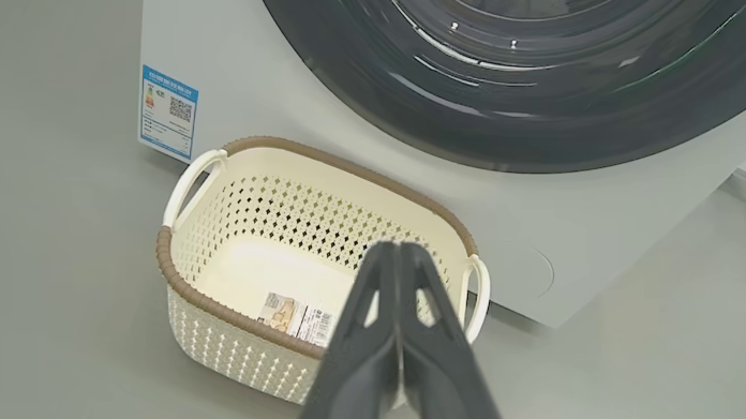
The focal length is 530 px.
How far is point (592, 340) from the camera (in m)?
0.81
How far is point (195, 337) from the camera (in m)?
0.45
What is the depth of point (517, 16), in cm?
46.7
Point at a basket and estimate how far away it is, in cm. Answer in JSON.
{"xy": [275, 228], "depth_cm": 61.5}
